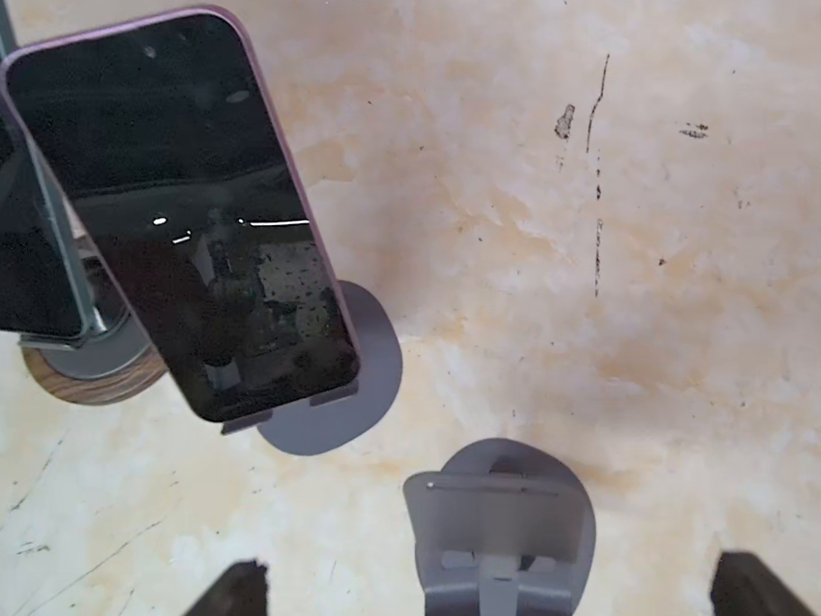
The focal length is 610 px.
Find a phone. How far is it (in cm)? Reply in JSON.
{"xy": [140, 102], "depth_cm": 18.7}
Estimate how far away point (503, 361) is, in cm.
31.9
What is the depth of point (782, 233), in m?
0.337
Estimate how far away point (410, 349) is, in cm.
32.3
